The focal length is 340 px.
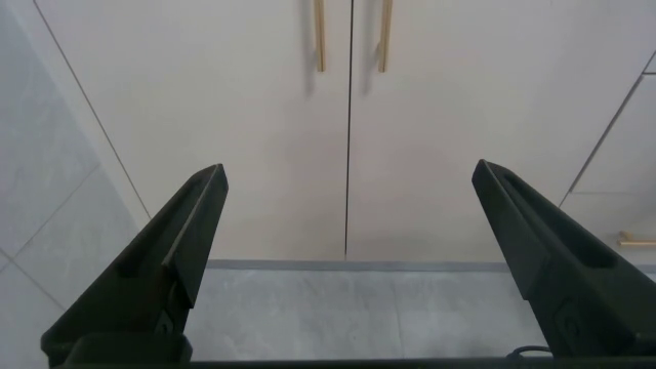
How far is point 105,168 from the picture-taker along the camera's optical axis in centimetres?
59.0

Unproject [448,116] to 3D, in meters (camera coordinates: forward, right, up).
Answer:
(0.513, 0.187, 0.113)

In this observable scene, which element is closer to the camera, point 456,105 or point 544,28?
point 544,28

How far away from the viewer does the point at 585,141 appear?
0.543 meters

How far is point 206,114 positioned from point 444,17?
36.6 centimetres

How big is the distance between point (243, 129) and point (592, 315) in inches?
20.33

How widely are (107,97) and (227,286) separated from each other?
54.3 cm

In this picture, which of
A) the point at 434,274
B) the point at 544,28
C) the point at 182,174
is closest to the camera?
the point at 544,28

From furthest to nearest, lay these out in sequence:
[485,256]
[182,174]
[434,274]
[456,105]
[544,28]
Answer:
[434,274] > [485,256] > [182,174] > [456,105] > [544,28]

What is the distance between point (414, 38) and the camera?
0.435 m

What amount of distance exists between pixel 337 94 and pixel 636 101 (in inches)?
17.80

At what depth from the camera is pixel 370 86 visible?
48.2 centimetres

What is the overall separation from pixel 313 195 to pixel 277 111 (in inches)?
7.29

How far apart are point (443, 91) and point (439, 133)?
7.4 centimetres

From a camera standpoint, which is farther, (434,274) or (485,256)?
(434,274)

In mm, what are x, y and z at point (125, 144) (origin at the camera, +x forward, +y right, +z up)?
(553, -343, 76)

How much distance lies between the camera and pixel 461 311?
802 millimetres

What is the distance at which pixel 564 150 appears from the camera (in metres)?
0.554

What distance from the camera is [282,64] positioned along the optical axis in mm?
460

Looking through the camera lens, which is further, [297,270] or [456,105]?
[297,270]

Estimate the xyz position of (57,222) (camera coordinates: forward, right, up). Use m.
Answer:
(0.497, -0.414, -0.052)

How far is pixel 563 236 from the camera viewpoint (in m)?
0.092

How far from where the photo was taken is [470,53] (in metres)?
0.447
